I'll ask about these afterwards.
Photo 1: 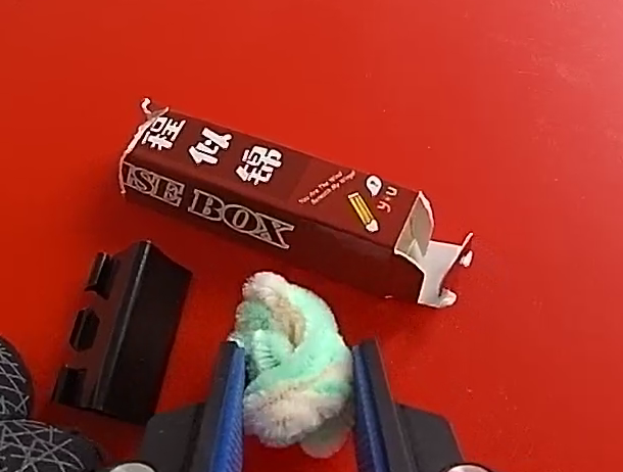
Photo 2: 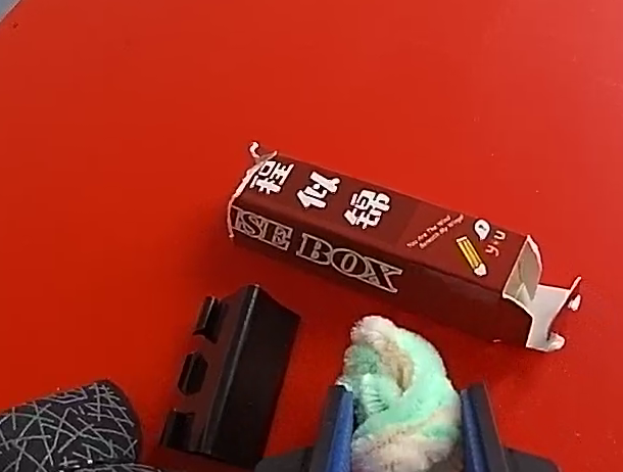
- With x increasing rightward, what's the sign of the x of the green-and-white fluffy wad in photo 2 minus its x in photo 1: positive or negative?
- Positive.
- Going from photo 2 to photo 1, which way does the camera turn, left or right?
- Right.
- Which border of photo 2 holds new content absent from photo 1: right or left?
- Left.
